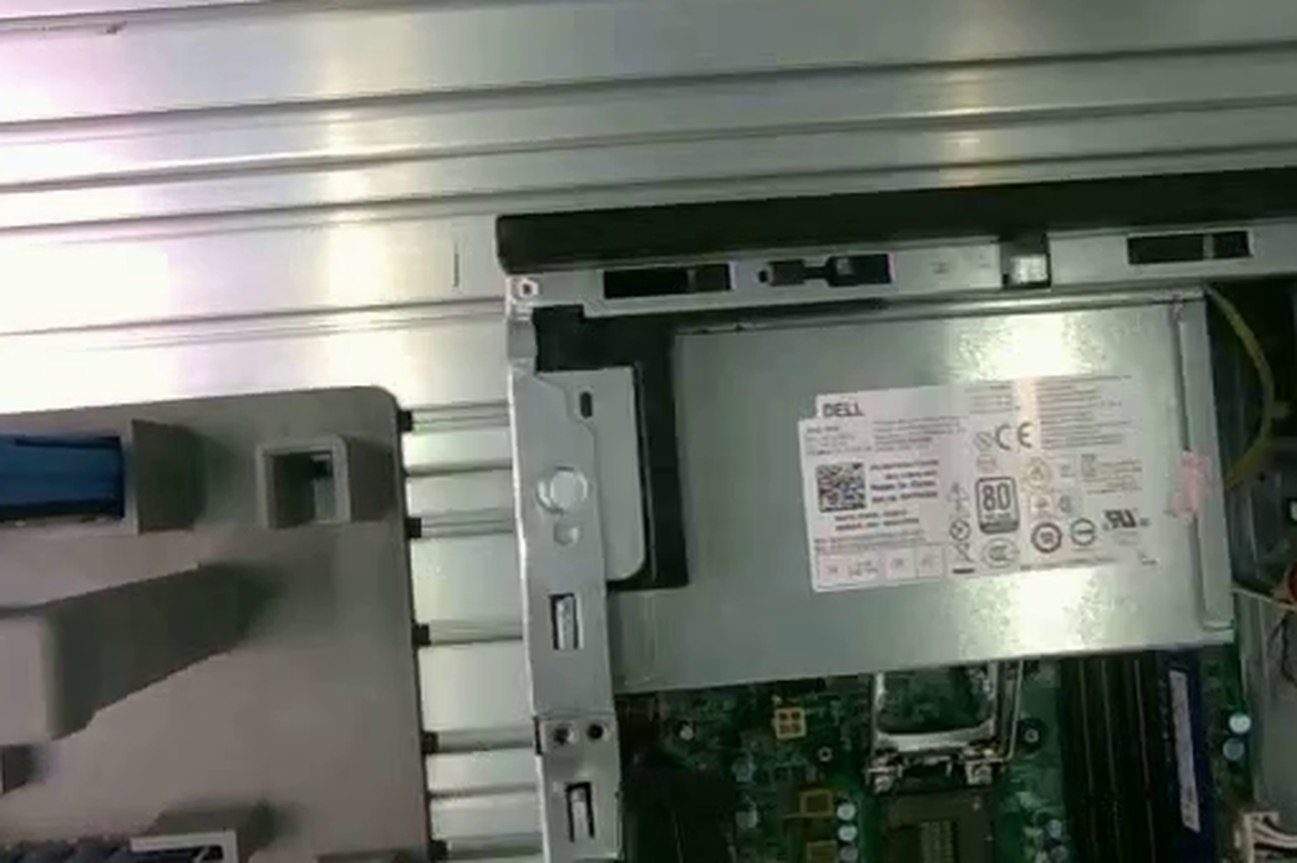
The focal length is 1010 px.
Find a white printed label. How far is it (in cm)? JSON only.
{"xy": [978, 478], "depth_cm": 22.0}
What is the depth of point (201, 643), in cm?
33.1
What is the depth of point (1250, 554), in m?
0.36
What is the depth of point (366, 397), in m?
0.37
